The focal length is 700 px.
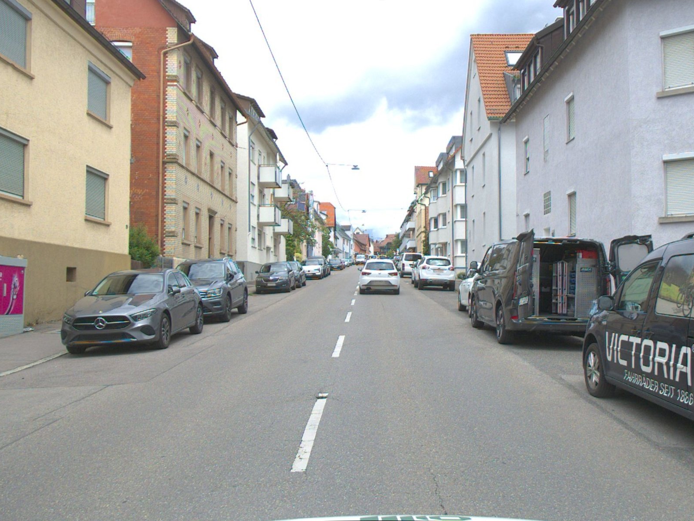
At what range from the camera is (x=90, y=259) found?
67.3 feet

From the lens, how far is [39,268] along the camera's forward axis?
56.9 ft

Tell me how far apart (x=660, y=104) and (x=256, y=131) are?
37.1 m

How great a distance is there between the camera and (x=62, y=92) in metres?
18.8

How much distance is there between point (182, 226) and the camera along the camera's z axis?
3046cm

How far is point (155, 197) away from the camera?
2966 centimetres

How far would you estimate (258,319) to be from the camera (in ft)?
61.8

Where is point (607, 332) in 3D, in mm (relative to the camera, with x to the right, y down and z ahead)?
(3022, 795, 8022)

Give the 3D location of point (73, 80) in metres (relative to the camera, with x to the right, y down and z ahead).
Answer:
(-7.47, -4.68, 19.49)

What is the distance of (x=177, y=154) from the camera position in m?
29.7

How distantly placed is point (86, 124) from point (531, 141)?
17.0 meters

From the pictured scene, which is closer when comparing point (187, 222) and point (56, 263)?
point (56, 263)

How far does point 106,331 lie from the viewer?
1236cm

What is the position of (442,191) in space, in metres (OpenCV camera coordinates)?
(8.72, -5.95, 63.32)

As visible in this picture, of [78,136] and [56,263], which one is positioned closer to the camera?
[56,263]

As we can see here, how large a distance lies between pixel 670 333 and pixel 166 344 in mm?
9303

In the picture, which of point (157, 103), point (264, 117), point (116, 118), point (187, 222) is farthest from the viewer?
point (264, 117)

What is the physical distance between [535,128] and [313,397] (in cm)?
2223

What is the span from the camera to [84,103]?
2022 centimetres

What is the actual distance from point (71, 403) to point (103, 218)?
14449 millimetres

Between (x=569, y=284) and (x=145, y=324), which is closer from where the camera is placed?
(x=145, y=324)

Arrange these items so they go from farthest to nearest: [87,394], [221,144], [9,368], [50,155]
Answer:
[221,144], [50,155], [9,368], [87,394]

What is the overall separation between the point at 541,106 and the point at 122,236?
631 inches
